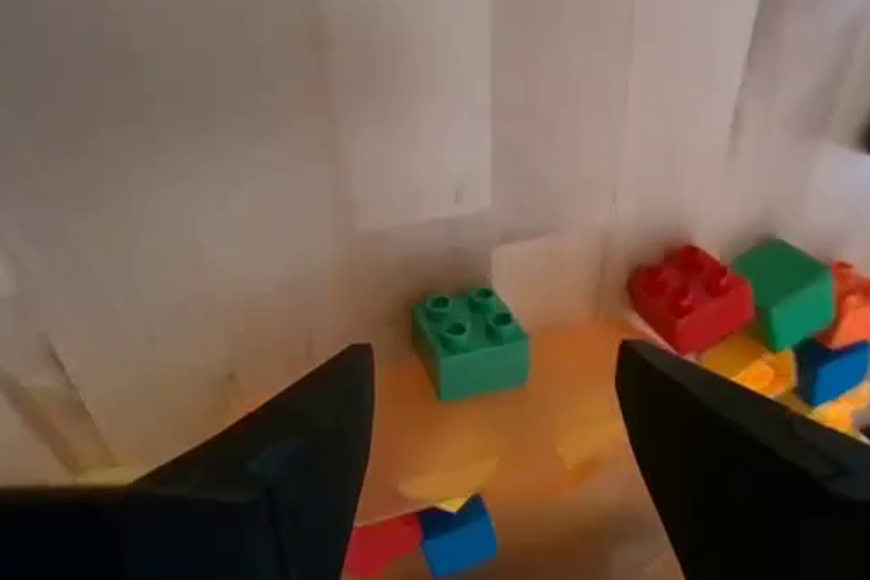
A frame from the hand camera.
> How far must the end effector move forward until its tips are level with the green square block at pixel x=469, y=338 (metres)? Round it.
The green square block at pixel x=469, y=338: 0.07 m.
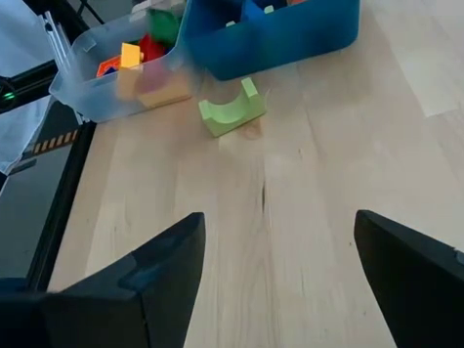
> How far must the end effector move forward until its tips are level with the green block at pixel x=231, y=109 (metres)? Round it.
The green block at pixel x=231, y=109: 0.24 m.
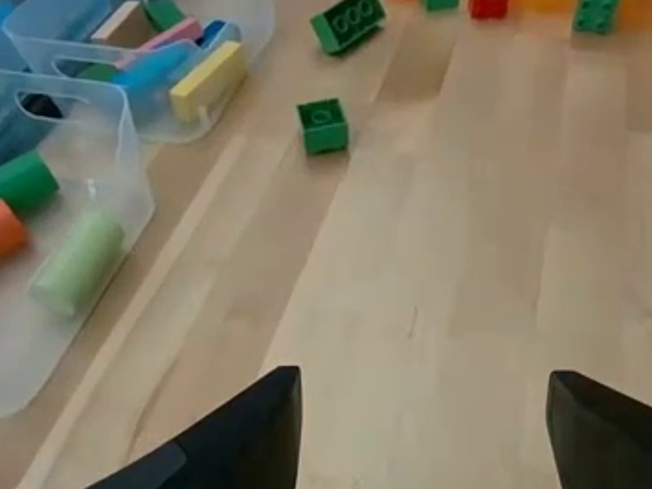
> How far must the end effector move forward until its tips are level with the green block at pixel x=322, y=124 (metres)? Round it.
The green block at pixel x=322, y=124: 0.34 m.
